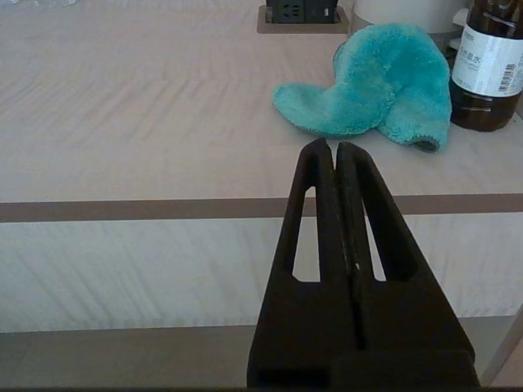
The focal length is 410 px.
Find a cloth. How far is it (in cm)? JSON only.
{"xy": [370, 88], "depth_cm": 36.8}
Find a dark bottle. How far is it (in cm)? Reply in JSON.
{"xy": [495, 48], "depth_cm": 33.3}
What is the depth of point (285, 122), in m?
0.402
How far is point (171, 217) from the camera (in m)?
0.314
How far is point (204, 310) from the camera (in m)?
0.391
